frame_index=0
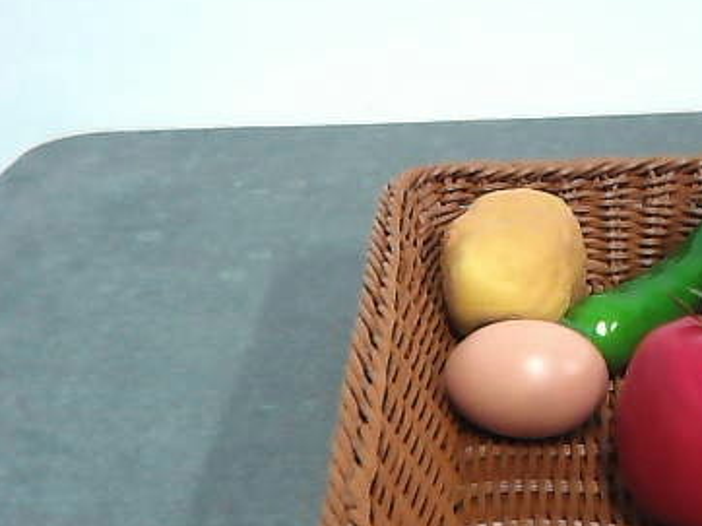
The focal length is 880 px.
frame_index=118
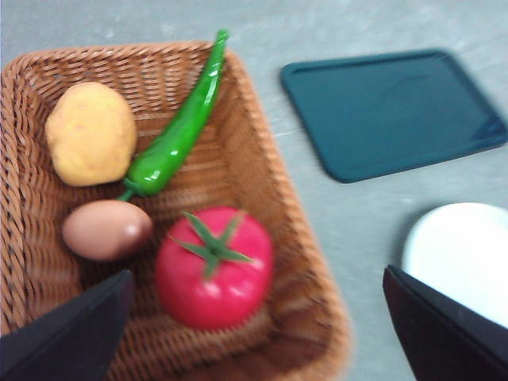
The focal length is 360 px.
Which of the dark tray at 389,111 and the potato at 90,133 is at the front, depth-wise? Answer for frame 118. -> The potato.
